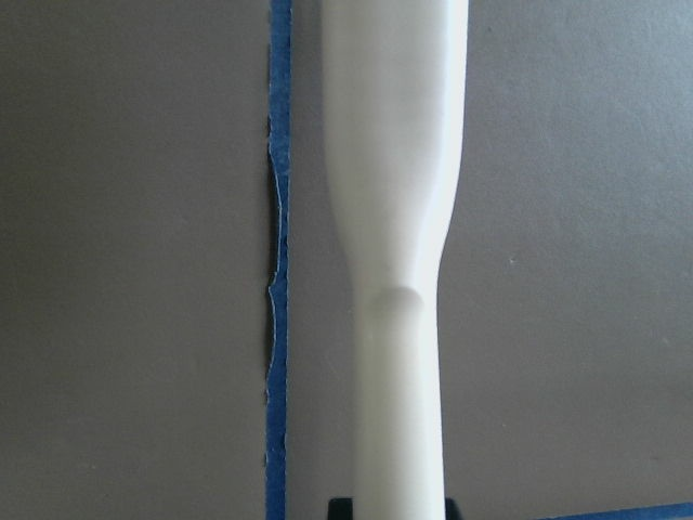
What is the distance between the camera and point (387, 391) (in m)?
0.116

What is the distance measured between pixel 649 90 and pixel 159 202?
0.847 ft

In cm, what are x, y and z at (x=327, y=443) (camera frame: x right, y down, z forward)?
(-1.1, 9.6, 25.9)

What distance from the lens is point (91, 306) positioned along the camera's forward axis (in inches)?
9.10

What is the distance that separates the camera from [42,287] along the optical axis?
22.7cm

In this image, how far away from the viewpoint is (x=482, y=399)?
27.2cm

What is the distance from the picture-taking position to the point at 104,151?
224 mm

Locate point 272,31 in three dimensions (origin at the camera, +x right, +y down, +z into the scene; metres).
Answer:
(-0.035, -0.104, 0.230)

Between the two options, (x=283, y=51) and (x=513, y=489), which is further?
(x=513, y=489)

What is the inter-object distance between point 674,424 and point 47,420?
1.118ft

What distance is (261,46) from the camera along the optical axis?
230mm

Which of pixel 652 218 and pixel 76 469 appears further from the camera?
pixel 652 218

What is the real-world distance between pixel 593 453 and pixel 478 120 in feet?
0.658

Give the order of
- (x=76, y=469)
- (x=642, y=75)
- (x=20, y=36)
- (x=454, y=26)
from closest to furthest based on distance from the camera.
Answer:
(x=454, y=26)
(x=20, y=36)
(x=76, y=469)
(x=642, y=75)

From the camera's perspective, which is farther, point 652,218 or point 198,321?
point 652,218

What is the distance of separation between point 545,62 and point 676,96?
8.0 centimetres

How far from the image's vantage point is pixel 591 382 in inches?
11.12

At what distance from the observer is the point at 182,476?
248mm

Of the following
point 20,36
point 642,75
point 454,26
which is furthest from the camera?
point 642,75

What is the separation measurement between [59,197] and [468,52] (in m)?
0.204

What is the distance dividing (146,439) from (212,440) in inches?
1.23

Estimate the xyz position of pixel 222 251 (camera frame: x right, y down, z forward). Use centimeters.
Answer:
(-6.0, -0.3, 23.8)

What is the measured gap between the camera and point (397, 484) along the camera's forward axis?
0.364 ft
